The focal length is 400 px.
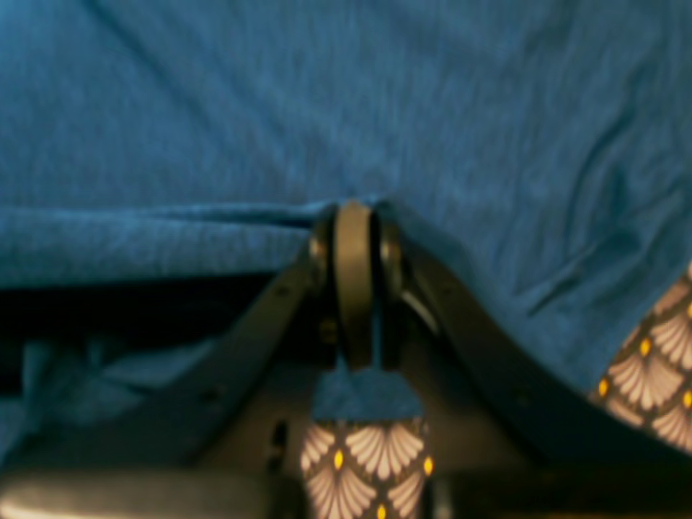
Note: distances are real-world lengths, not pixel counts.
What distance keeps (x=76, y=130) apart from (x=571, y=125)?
0.738 ft

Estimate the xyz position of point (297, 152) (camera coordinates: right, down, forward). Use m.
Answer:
(-0.022, -0.048, 0.180)

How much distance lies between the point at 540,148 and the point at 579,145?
0.019 m

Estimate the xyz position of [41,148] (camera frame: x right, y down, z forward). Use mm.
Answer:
(-134, -49, 181)

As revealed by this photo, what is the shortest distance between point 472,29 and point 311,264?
0.522ft

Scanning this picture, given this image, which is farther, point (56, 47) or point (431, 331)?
point (56, 47)

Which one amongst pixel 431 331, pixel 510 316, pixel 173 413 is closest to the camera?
pixel 173 413

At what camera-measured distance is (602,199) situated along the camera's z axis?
0.172 metres

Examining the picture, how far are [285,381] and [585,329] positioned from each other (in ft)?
0.480

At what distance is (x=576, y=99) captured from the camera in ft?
0.588

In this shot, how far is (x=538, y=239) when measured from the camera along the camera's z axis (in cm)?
17.0

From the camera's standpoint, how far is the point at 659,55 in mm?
183

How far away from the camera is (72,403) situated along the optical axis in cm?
15.1

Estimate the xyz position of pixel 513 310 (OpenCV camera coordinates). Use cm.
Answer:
(7.2, 2.2, 16.5)

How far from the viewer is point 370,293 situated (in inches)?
3.72

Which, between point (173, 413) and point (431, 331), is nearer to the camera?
point (173, 413)

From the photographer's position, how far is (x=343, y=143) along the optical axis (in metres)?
0.180

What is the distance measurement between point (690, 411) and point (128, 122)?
283 millimetres

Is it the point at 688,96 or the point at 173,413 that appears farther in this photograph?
the point at 688,96

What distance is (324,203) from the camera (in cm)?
17.6

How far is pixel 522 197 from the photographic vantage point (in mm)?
172

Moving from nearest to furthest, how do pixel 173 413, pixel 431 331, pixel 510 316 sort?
pixel 173 413 < pixel 431 331 < pixel 510 316

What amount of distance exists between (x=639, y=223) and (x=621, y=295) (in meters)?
0.034
